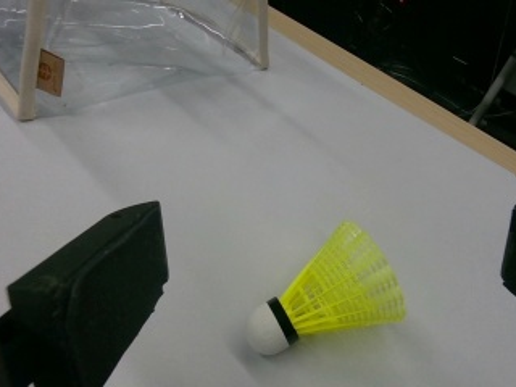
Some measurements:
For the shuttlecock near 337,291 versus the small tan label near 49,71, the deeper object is the small tan label.
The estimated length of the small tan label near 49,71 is 0.029 m.
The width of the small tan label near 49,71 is 0.019 m.
